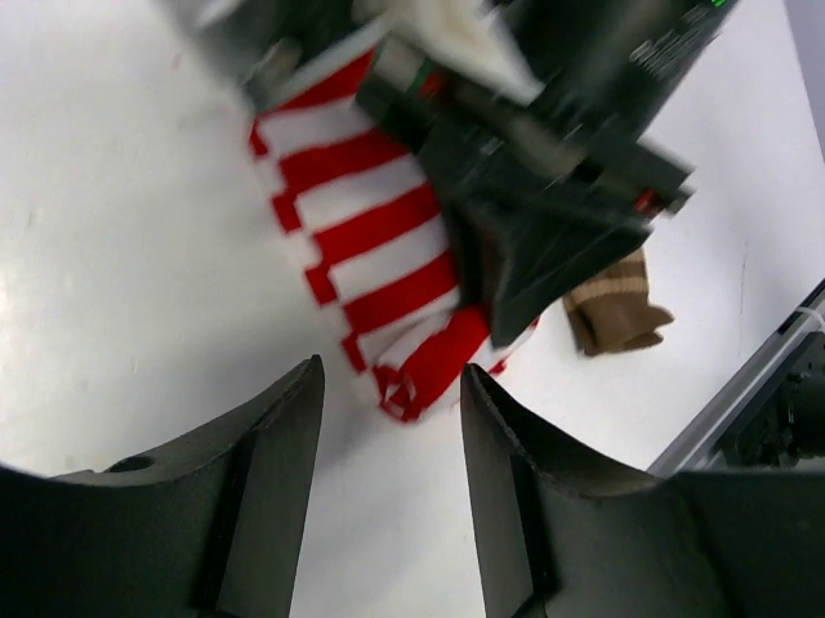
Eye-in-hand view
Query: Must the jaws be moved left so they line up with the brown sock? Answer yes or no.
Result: no
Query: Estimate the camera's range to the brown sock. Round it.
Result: It's 28 cm away.
